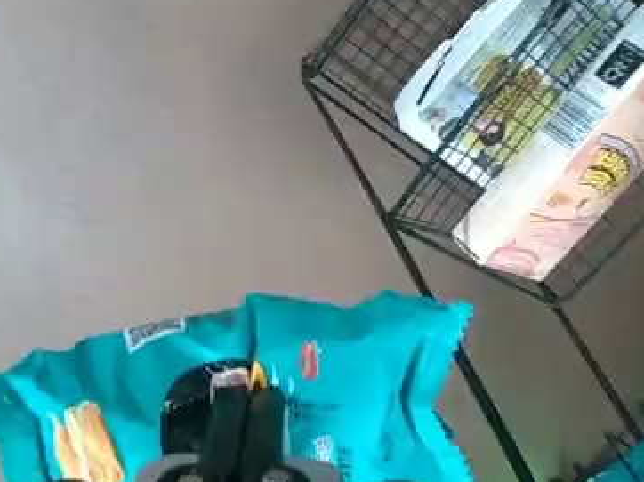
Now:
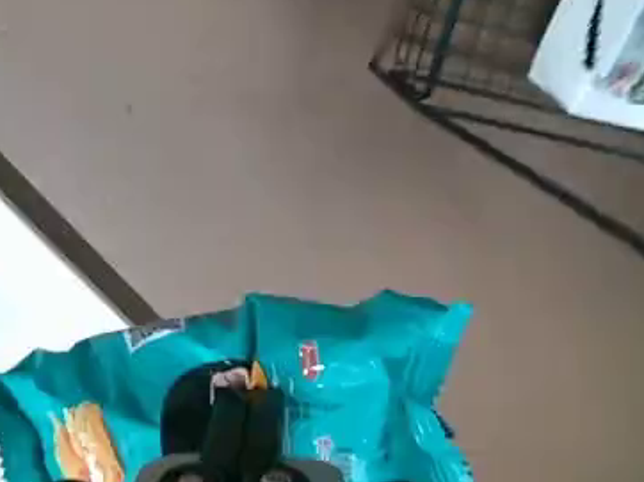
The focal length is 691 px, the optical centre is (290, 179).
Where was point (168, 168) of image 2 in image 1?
[155, 70]
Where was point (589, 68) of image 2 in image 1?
[418, 104]
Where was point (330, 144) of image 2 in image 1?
[259, 99]
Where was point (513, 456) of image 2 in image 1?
hidden
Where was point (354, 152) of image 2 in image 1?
[273, 110]
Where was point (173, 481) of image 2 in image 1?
on the gripper
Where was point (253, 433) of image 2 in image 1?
on the gripper
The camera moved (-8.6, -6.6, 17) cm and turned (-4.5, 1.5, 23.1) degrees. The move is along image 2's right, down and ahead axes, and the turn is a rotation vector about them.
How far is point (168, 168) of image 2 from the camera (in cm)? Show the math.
Same point in image 1: (155, 70)
Lens distortion: small
Corrected for the turn = (155, 70) rotated by (4.5, -1.5, -23.1) degrees = (91, 81)
Shift in y = 81 - 168 = -87 px
Pixels from centre = 81 - 179 = -98 px
Depth = (focal length * move down - pixels from centre * move ahead) / shift = (691 * (-6.6) - (-98) * 17) / (-87) = (-4560.6 - (-1666)) / (-87) = -2894.6 / (-87) = 33.3 cm
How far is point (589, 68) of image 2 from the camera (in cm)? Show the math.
Same point in image 1: (418, 104)
Lens distortion: small
Corrected for the turn = (418, 104) rotated by (4.5, -1.5, -23.1) degrees = (351, 9)
Shift in x = 351 - 589 = -238 px
Pixels from centre = 351 - 290 = 61 px
Depth = (focal length * move right - pixels from centre * move ahead) / shift = (691 * (-8.6) - 61 * 17) / (-238) = (-5942.6 - 1037) / (-238) = -6979.6 / (-238) = 29.3 cm
